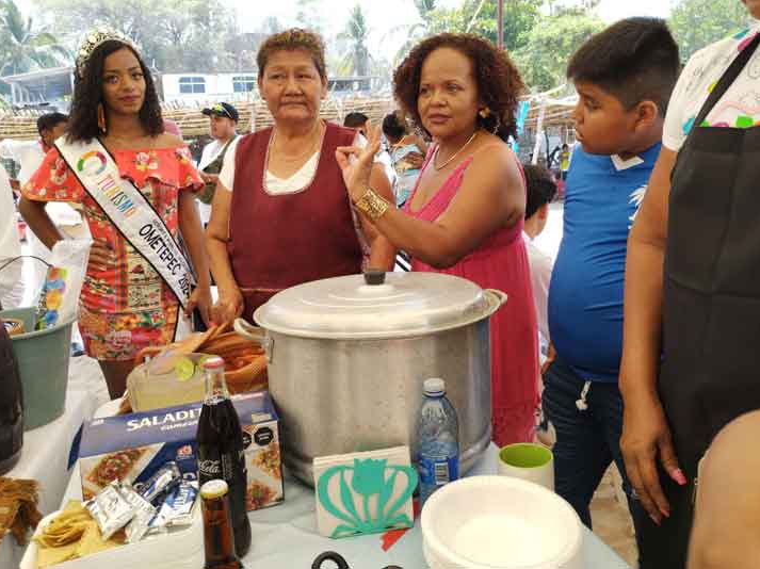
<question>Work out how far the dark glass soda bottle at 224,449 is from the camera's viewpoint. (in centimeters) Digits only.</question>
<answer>104.7</answer>
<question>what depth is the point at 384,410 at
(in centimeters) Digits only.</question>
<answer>108.4</answer>
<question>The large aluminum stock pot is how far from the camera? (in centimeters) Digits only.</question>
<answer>106.9</answer>
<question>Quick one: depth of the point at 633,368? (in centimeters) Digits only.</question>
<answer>118.7</answer>
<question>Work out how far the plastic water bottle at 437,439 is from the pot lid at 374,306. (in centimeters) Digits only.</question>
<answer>21.2</answer>
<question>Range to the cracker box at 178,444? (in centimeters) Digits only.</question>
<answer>110.3</answer>
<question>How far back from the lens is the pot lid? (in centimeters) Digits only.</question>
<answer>110.3</answer>
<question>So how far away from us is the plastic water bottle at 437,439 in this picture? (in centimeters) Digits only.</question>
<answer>109.7</answer>
